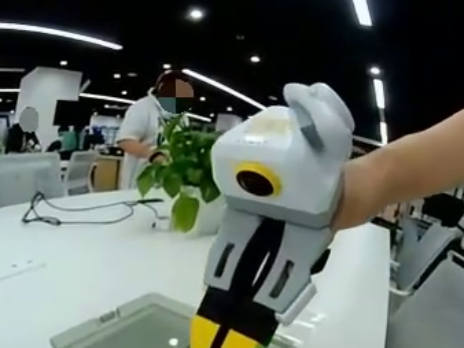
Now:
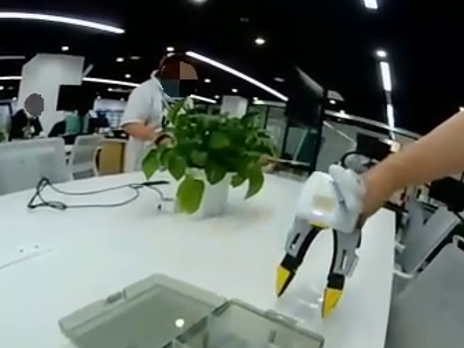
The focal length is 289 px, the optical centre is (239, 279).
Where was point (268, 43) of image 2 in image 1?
[263, 61]
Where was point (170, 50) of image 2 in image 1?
[167, 67]
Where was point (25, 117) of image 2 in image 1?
[21, 130]
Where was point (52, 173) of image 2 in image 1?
[47, 188]
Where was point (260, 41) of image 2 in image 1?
[255, 59]
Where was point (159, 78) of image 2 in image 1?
[156, 95]
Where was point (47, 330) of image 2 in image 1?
[38, 347]
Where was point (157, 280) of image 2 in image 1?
[152, 299]
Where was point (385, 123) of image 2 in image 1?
[378, 141]
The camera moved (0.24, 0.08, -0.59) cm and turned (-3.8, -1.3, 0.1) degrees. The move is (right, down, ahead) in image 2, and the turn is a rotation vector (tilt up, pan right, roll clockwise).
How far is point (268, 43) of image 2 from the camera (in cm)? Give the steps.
In image 1: (263, 61)
Lens distortion: too large to triangulate
Depth ~ 353.0 cm
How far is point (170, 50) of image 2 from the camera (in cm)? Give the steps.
In image 1: (167, 67)
Lens distortion: too large to triangulate
Depth ~ 395.9 cm
